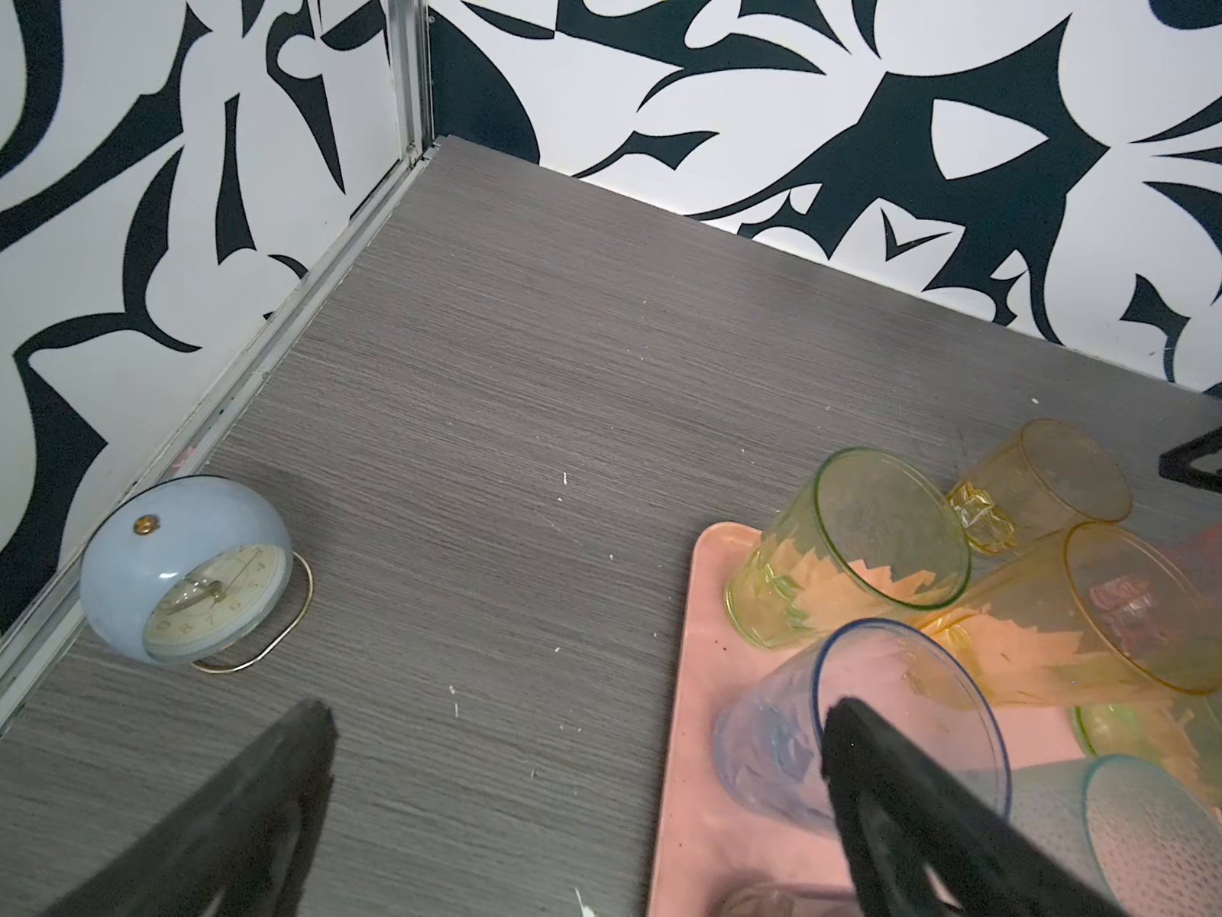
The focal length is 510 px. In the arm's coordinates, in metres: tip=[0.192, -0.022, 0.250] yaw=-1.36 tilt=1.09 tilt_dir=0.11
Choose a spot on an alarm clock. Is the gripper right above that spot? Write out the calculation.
Alarm clock: at (191, 558)
Spot straight below the gripper: (490, 799)
Gap right in the picture ≈ -0.153 m
Gap up in the picture ≈ 0.087 m
Picture right, in the arm's axes = (cos(yaw), sin(yaw)) = (cos(-1.36), sin(-1.36)) = (0.209, -0.978)
Picture up, in the arm's axes = (-sin(yaw), cos(yaw)) = (0.978, 0.209)
Move = gap right × picture right + gap up × picture up = -0.153 × (0.209, -0.978) + 0.087 × (0.978, 0.209) = (0.053, 0.168) m
New position = tip + move = (0.192, -0.022) + (0.053, 0.168) = (0.245, 0.146) m
Distance to move = √(0.053² + 0.168²) = 0.176 m
Lined up (within 0.02 m)? 0.176 ≥ 0.02, so no
